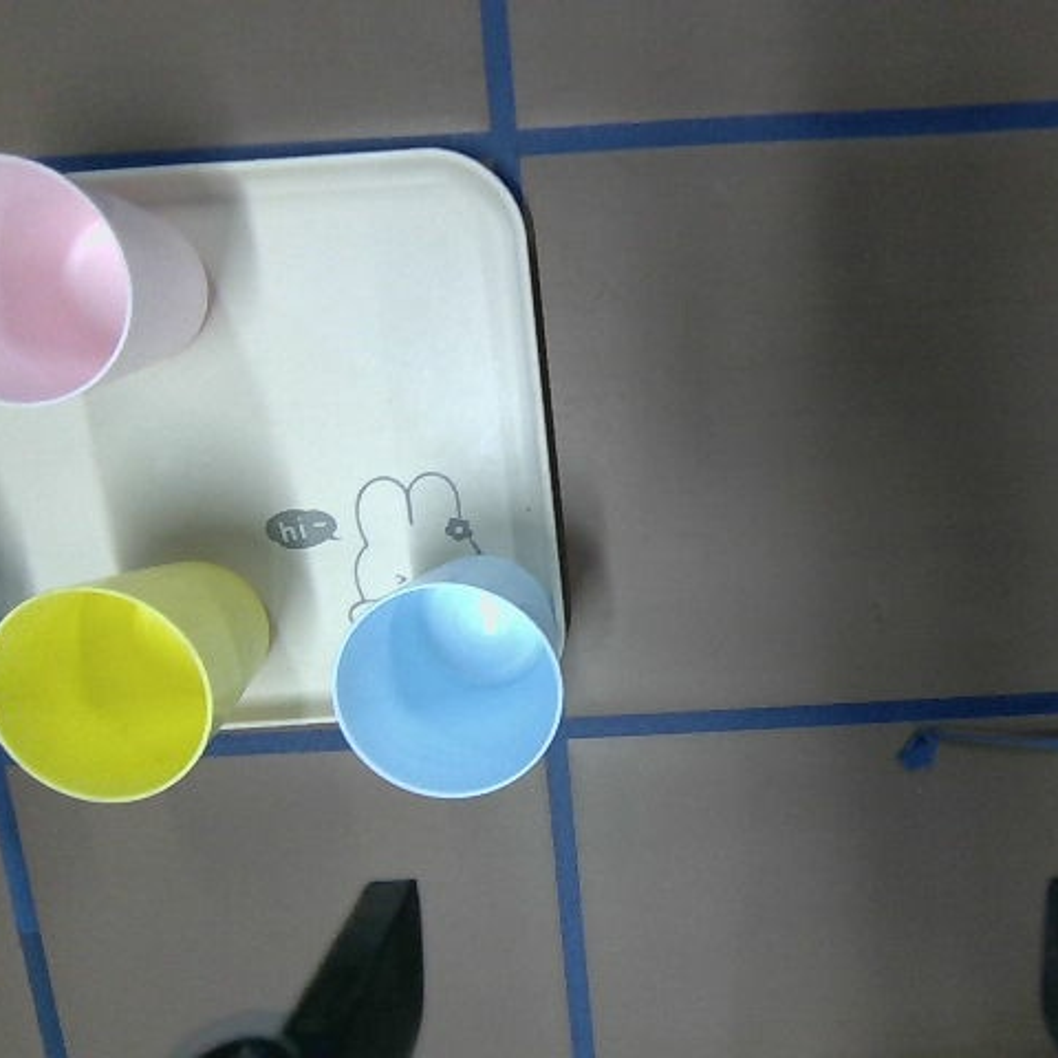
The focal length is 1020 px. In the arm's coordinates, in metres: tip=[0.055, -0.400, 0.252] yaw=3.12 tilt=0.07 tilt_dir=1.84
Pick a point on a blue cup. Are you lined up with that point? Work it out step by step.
Blue cup: at (448, 684)
Going straight down, the gripper lands at: (683, 558)
Gap right in the picture ≈ -0.097 m
Gap up in the picture ≈ -0.046 m
Picture right, in the arm's axes = (cos(yaw), sin(yaw)) = (cos(3.12), sin(3.12)) = (-1.000, 0.022)
Picture up, in the arm's axes = (-sin(yaw), cos(yaw)) = (-0.022, -1.000)
Move = gap right × picture right + gap up × picture up = -0.097 × (-1.000, 0.022) + (-0.046) × (-0.022, -1.000) = (0.098, 0.044) m
Goal = tip + move = (0.055, -0.400) + (0.098, 0.044) = (0.153, -0.356) m
Distance to move = √(0.098² + 0.044²) = 0.107 m
Lined up (within 0.02 m)? 0.107 ≥ 0.02, so no
